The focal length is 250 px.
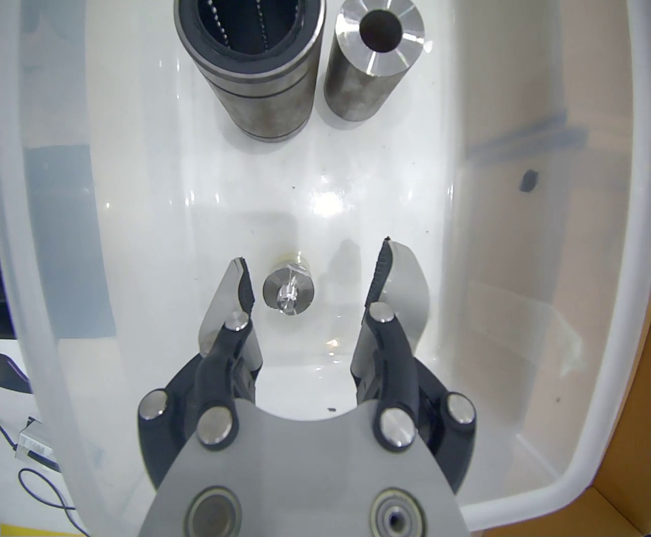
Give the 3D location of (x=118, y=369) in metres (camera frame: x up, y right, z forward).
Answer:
(-0.078, -0.140, 0.164)

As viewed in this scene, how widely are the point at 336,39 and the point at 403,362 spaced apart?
126mm

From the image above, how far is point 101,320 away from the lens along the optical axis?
15.6 centimetres

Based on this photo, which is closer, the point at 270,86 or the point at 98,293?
the point at 270,86

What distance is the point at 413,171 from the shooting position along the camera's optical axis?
0.155m

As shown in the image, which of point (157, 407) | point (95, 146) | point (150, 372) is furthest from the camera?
point (150, 372)

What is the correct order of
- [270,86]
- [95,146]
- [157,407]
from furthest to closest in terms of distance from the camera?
1. [95,146]
2. [270,86]
3. [157,407]

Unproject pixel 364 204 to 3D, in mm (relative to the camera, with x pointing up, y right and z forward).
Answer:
(35, 30, 157)

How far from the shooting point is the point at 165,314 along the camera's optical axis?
0.158 metres

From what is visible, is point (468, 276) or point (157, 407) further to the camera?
point (468, 276)

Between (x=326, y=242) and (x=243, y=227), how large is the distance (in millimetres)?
54

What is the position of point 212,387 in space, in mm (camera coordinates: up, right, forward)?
(-36, -29, 66)

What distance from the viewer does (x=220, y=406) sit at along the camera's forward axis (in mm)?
60

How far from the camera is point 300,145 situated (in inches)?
5.86

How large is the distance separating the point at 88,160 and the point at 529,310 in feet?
0.832

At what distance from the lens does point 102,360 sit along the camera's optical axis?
6.40 inches

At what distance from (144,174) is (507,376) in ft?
0.775

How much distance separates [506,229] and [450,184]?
5.1 cm

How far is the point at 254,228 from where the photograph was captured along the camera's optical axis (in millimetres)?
155

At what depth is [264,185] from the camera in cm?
15.1

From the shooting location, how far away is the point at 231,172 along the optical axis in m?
0.148

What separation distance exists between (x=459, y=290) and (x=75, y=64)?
0.276 metres
